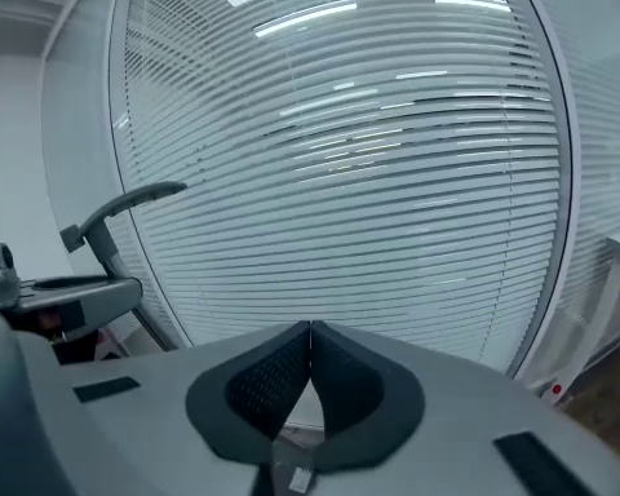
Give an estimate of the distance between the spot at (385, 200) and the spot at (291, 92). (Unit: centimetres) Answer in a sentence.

The distance of the spot at (385, 200) from the spot at (291, 92) is about 22.3 cm.

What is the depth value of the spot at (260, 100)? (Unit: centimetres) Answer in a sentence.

Along the camera's viewing axis, the spot at (260, 100) is 25.7 cm out.

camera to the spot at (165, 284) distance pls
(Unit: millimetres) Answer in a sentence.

The z-distance from the camera to the spot at (165, 284) is 496 mm.

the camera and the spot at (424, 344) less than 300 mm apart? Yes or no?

no

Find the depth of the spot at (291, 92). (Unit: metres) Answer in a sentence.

The camera sees the spot at (291, 92) at a depth of 0.243 m.

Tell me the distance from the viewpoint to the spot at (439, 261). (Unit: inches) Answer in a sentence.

The spot at (439, 261) lies at roughly 11.8 in from the camera.

